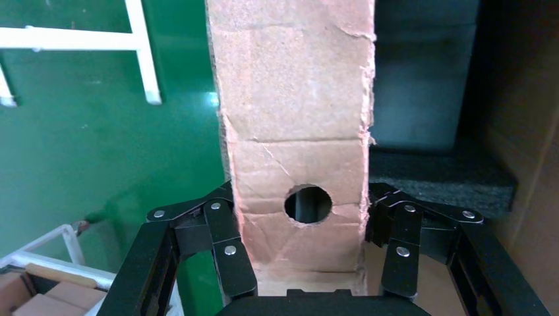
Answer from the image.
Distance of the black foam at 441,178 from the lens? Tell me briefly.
0.34 metres from the camera.

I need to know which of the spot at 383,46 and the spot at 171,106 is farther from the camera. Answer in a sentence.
The more distant is the spot at 171,106.

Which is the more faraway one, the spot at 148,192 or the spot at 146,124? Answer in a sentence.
The spot at 148,192 is the more distant one.

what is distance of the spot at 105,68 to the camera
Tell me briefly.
Maybe 1.27 metres.

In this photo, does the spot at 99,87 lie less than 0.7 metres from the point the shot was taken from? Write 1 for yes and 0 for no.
0

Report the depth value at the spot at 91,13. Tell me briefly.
Close to 1.17 metres.

